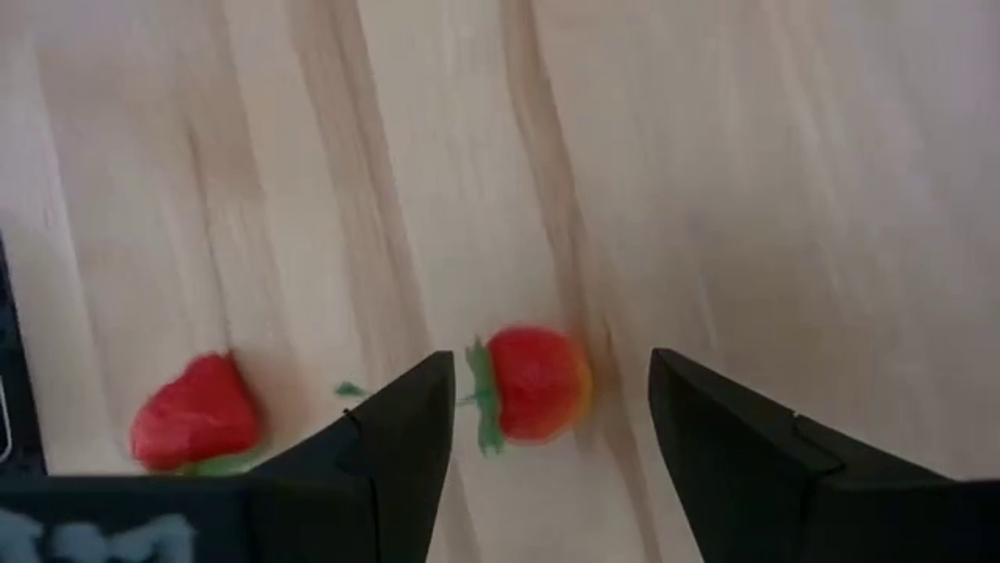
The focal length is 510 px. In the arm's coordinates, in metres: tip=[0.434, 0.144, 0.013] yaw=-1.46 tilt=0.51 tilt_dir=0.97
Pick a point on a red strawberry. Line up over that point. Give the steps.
Red strawberry: pixel (533, 383)
Spot straight below the gripper: (551, 370)
Offset right in the image ≈ -0.002 m
Offset up in the image ≈ -0.003 m
Image right, in the arm's axes = (cos(yaw), sin(yaw)) = (cos(-1.46), sin(-1.46)) = (0.111, -0.994)
Image up, in the arm's axes = (-sin(yaw), cos(yaw)) = (0.994, 0.111)
Move = offset right × image right + offset up × image up = -0.002 × (0.111, -0.994) + (-0.003) × (0.994, 0.111) = (-0.003, 0.002) m
Target = tip + move = (0.434, 0.144) + (-0.003, 0.002) = (0.431, 0.146) m
Distance to move = √((-0.003)² + 0.002²) = 0.004 m
Lined up before the move (within 0.02 m)? 0.004 < 0.02, so yes
